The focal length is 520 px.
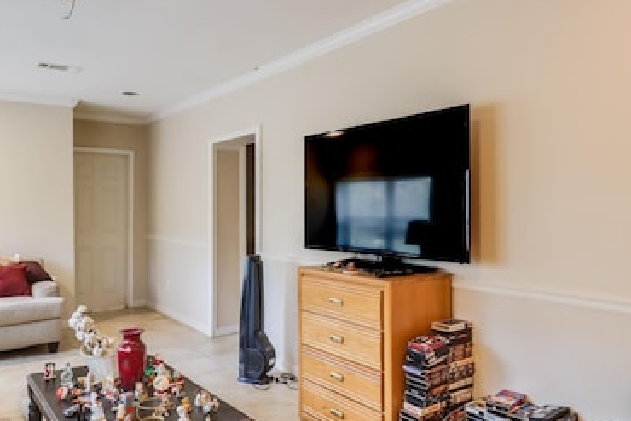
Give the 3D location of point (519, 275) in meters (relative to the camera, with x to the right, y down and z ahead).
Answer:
(0.98, 0.32, 2.57)

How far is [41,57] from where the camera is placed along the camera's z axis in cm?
400

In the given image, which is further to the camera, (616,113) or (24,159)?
(24,159)

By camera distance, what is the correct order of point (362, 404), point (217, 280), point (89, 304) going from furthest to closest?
1. point (89, 304)
2. point (217, 280)
3. point (362, 404)

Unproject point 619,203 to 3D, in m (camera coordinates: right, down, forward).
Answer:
(1.26, -0.02, 2.25)

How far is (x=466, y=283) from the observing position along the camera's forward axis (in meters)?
2.78

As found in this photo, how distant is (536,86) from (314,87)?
1.71 meters

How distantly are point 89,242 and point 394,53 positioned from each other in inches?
187

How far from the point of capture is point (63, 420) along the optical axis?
7.06 feet

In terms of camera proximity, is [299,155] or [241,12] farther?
[299,155]

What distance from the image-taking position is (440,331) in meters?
2.67

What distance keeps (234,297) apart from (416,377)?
318 cm

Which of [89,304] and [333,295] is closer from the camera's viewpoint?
[333,295]

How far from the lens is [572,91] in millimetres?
2402

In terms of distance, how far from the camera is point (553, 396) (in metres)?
2.41

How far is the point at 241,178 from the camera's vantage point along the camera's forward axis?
17.5ft

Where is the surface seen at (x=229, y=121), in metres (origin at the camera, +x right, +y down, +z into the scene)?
(-0.81, -0.82, 4.89)

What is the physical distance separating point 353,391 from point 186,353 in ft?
7.68

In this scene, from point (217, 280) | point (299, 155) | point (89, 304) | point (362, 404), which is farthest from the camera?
point (89, 304)

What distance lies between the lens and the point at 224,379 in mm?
4006

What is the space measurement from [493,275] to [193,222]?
364cm

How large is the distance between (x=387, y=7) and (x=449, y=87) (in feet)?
2.13

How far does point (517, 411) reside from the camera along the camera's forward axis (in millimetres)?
2361
